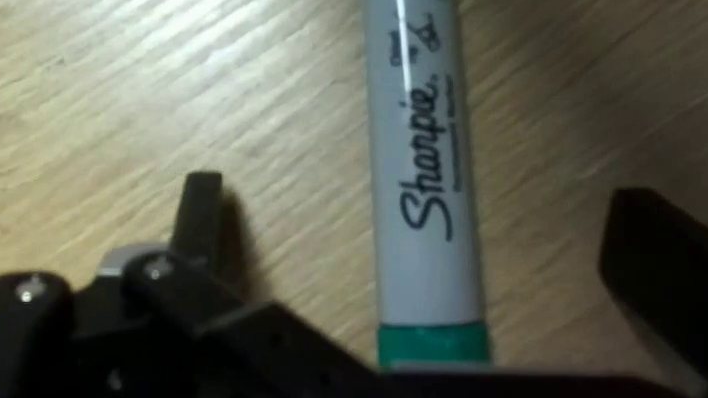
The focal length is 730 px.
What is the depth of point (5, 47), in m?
0.18
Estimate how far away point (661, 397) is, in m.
0.09
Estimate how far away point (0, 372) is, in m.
0.09
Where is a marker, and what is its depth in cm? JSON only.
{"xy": [418, 154], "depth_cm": 16.1}
